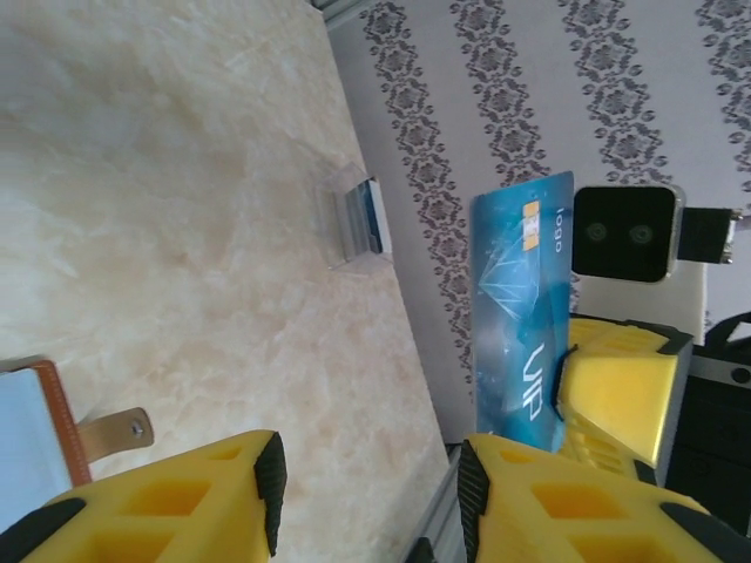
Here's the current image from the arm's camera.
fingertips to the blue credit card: 6.0 cm
